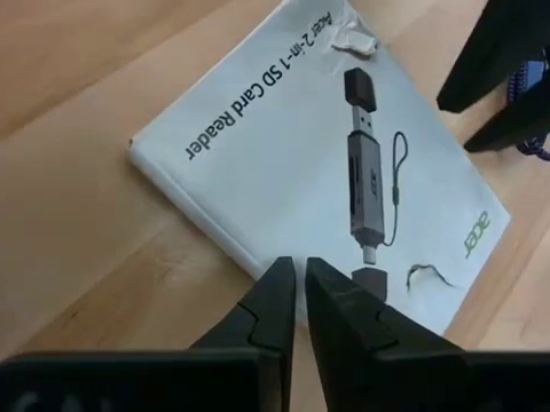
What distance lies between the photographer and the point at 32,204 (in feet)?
0.31

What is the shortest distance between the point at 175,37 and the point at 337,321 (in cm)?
9.4

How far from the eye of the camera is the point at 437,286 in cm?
15.2

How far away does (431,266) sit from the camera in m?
0.15

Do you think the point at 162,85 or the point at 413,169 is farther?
the point at 413,169

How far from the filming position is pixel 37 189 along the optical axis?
0.10m

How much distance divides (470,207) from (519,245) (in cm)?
4.4

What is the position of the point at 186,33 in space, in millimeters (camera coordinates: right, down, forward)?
(-27, -53, 113)

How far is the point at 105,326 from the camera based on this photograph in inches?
3.99

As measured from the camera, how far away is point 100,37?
0.337 ft

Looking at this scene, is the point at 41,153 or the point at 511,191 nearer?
the point at 41,153

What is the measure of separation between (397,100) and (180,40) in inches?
3.28

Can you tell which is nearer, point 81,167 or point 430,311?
point 81,167

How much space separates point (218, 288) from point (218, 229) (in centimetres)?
2.0

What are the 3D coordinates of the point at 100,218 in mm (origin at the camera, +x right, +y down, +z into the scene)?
(-49, 3, 102)

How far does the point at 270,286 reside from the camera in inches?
3.30

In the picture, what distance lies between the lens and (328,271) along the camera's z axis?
3.70 inches

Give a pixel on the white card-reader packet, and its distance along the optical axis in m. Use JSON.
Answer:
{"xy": [320, 172], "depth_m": 0.128}
